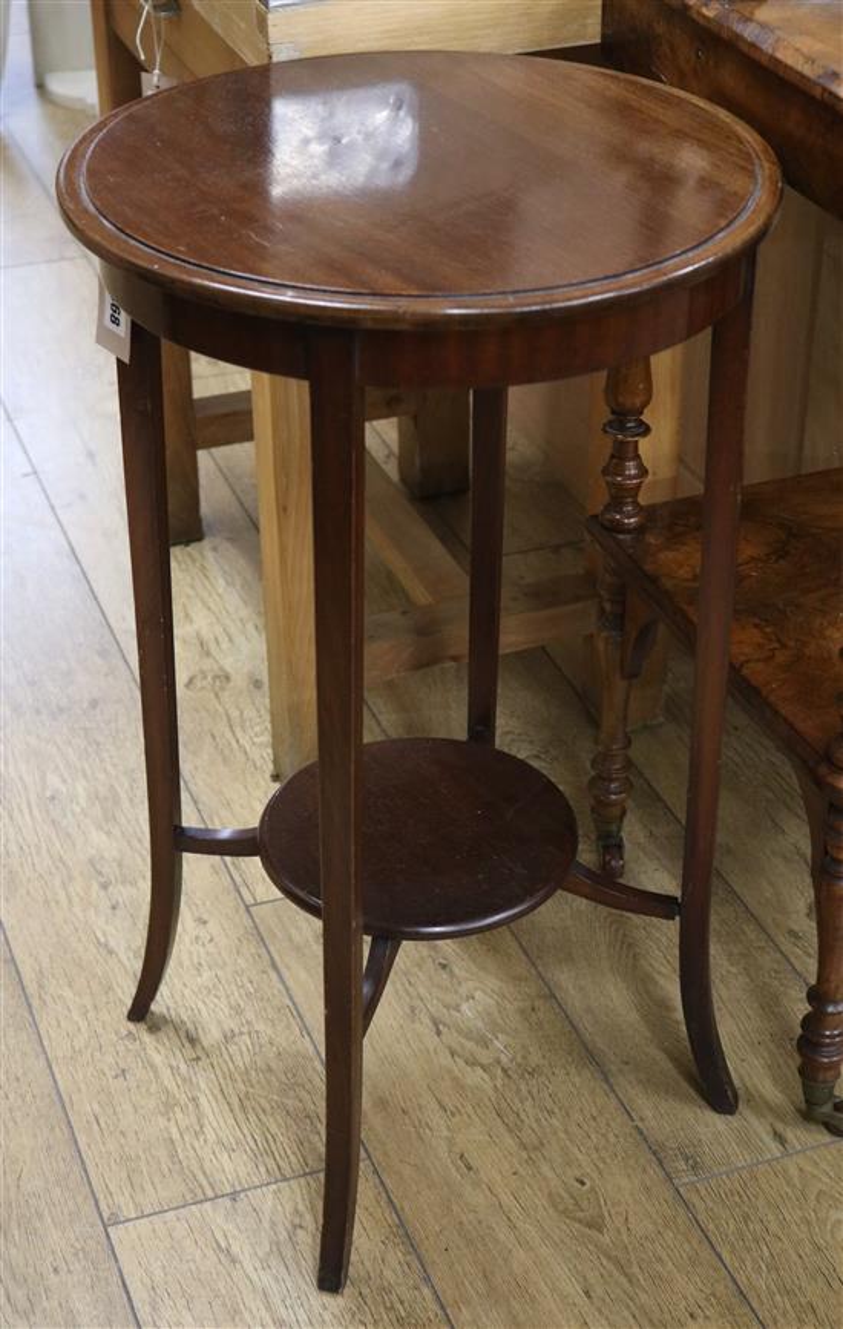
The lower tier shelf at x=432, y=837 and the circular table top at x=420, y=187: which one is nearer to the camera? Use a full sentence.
From the camera's viewpoint, the closer of the lower tier shelf at x=432, y=837 and the circular table top at x=420, y=187 is the circular table top.
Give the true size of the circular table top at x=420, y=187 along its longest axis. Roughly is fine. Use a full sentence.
The physical length of the circular table top at x=420, y=187 comes to roughly 0.5 m.
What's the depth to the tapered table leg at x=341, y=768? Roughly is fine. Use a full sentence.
The distance from the camera to the tapered table leg at x=341, y=768 is 1.8 m.
